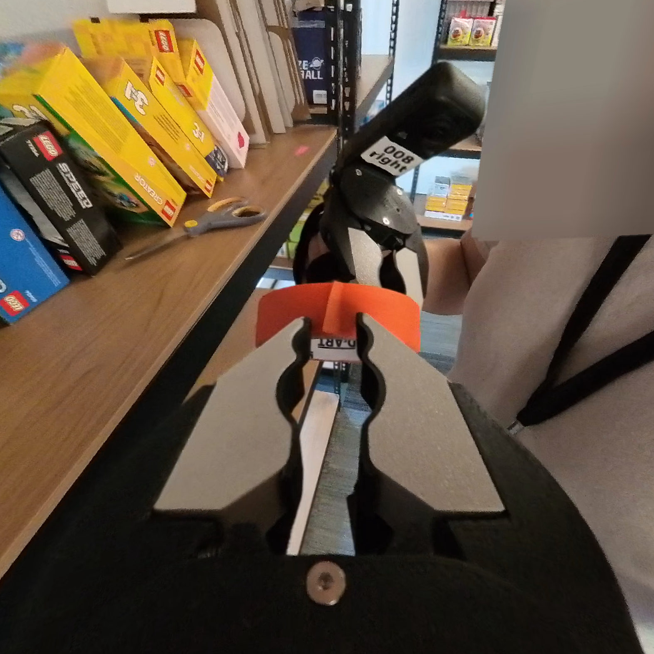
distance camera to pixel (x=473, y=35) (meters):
2.07
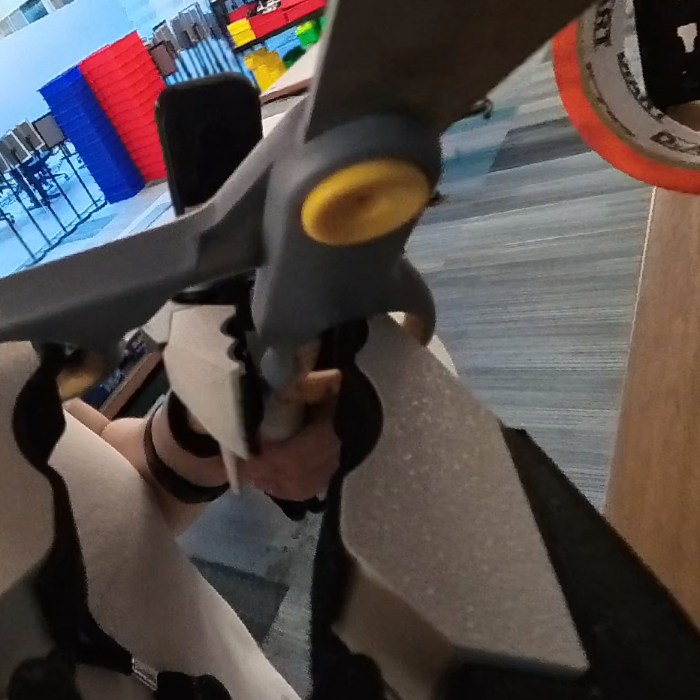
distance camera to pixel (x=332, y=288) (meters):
0.10
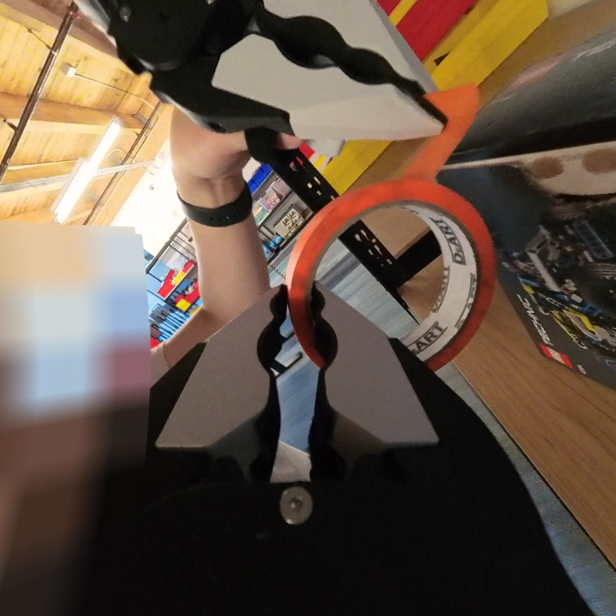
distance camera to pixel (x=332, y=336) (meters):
0.10
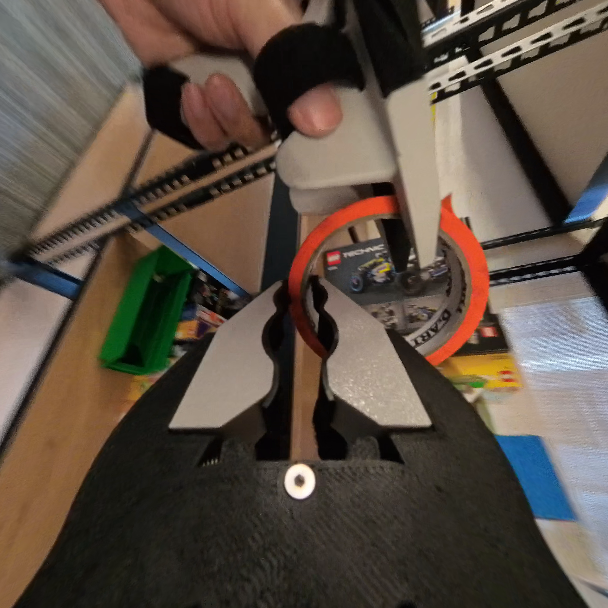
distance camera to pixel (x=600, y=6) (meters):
0.29
